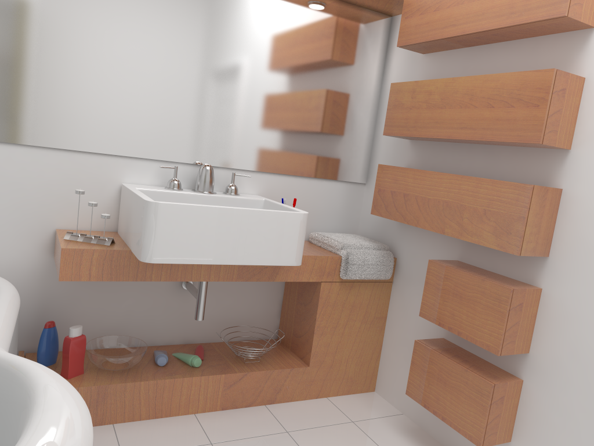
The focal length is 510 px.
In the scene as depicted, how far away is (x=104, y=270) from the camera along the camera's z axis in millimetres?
1919

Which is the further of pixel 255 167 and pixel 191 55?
pixel 255 167

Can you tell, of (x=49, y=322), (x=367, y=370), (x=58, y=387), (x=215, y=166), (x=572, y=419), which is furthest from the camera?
(x=367, y=370)

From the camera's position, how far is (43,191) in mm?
2102

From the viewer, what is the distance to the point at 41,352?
2.06m

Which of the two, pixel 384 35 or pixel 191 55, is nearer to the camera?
pixel 191 55

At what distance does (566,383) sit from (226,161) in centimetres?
165

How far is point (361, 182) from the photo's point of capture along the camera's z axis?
2.81 meters

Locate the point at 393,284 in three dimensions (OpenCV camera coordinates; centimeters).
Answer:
(48, 31, 258)

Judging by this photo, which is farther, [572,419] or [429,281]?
[429,281]

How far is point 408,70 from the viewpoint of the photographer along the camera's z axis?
2.56 metres

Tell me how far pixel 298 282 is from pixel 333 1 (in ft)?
4.60

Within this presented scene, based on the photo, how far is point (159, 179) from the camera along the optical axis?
7.58 ft

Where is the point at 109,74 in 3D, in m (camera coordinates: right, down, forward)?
(-0.77, -0.61, 2.13)

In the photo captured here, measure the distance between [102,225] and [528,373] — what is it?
5.93 feet

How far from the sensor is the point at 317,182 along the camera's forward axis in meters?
2.69

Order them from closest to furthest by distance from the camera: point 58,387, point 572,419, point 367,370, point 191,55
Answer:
point 58,387
point 572,419
point 191,55
point 367,370

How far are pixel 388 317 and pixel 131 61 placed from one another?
5.54ft

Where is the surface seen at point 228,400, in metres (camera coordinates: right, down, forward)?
(-0.30, 0.78, 2.27)

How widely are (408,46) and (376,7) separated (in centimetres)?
36

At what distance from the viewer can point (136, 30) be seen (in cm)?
214

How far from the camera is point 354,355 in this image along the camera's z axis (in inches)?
100

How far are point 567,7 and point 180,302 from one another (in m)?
1.96
